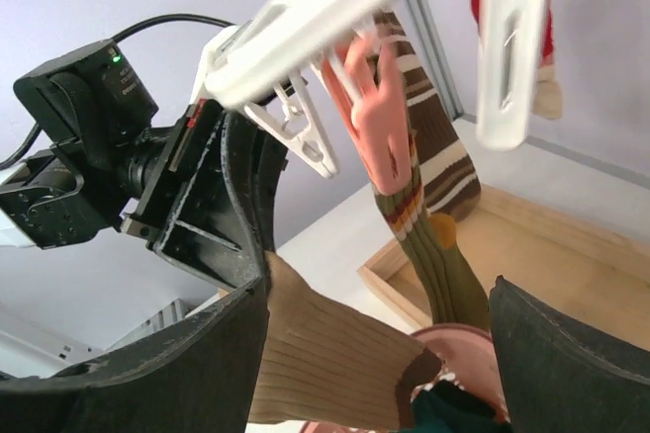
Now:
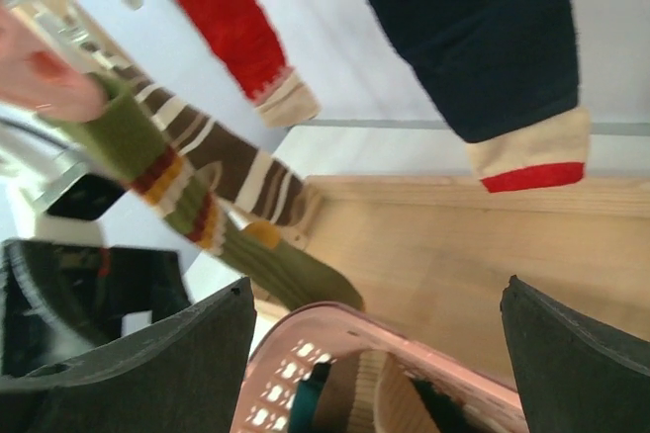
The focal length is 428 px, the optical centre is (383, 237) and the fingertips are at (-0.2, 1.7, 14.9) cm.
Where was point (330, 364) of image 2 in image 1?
[454, 384]
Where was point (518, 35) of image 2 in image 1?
out of view
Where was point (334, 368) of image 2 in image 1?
[460, 392]
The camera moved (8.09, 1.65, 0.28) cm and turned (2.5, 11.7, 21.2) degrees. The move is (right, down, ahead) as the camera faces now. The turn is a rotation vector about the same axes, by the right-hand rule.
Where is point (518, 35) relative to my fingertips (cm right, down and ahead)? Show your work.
In image 1: out of view, so can't triangulate
Depth by eye ≈ 19.6 cm
Right of the camera = (x - centre x) * depth / focal length = (518 - 383) * 19.6 / 428 = 6.2 cm
Down from the camera = (y - centre y) * depth / focal length = (35 - 237) * 19.6 / 428 = -9.3 cm
Offset = (right, down, depth) - fingertips = (6.2, -9.3, 19.6) - (-0.2, 1.7, 14.9) = (6.4, -11.0, 4.7) cm
If I closed now, would that point be between the fingertips? no
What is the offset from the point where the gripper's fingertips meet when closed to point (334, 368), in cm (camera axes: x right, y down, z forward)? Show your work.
In image 1: (460, 392)
Lens distortion: small
Corrected for the turn = (460, 392) rotated by (-2.5, -11.7, -21.2) degrees = (428, 386)
Shift in x = 428 - 334 = 94 px
Pixels from centre = 428 - 383 = 45 px
Depth = (focal length * move right - pixels from centre * move ahead) / shift = (428 * 8.09 - 45 * 0.28) / 94 = (3462.52 - 12.6) / 94 = 3449.92 / 94 = 36.7 cm
Right of the camera = (x - centre x) * depth / focal length = (334 - 383) * 36.7 / 428 = -4.2 cm
Down from the camera = (y - centre y) * depth / focal length = (368 - 237) * 36.7 / 428 = 11.2 cm
Offset = (right, down, depth) - fingertips = (-4.2, 11.2, 36.7) - (-0.2, 1.7, 14.9) = (-4.0, 9.5, 21.8) cm
If I closed now, would that point be between the fingertips? no
